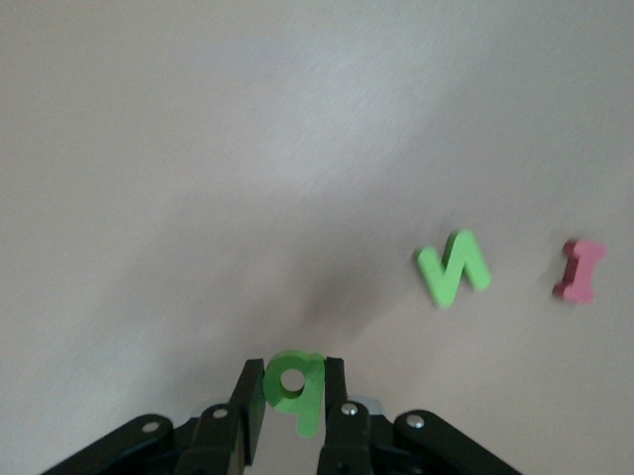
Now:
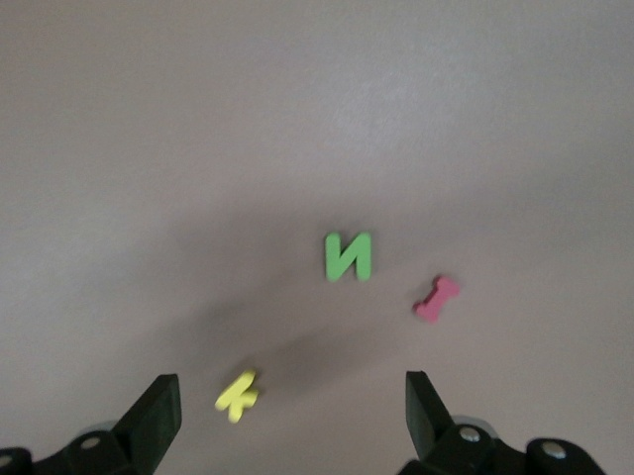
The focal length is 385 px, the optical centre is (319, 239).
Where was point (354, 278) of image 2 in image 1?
[469, 290]
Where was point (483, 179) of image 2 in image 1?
[573, 103]
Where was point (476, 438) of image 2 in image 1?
on the gripper
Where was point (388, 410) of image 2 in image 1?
[578, 430]
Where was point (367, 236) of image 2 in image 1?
[465, 233]
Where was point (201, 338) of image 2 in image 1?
[317, 444]
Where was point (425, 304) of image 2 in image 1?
[570, 283]
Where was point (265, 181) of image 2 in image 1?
[316, 220]
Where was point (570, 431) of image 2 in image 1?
out of view
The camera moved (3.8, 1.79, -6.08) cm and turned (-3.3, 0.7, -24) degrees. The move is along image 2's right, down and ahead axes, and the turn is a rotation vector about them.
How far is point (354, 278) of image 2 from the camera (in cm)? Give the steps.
Same point in image 1: (469, 290)
Lens distortion: small
Without the rotation = (469, 290) rotated by (3.3, -0.7, 24) degrees = (434, 323)
Parallax in x = 434 - 354 = 80 px
Pixels from centre = 434 - 319 = 115 px
Depth = (focal length * move right - pixels from centre * move ahead) / parallax = (385 * 3.8 - 115 * (-6.08)) / 80 = (1463 - (-699.2)) / 80 = 2162.2 / 80 = 27.0 cm
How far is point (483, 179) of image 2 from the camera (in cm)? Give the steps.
Same point in image 1: (573, 103)
Lens distortion: small
Without the rotation = (573, 103) rotated by (3.3, -0.7, 24) degrees = (608, 195)
Parallax in x = 608 - 483 = 125 px
Pixels from centre = 608 - 319 = 289 px
Depth = (focal length * move right - pixels from centre * move ahead) / parallax = (385 * 3.8 - 289 * (-6.08)) / 125 = (1463 - (-1757.12)) / 125 = 3220.12 / 125 = 25.8 cm
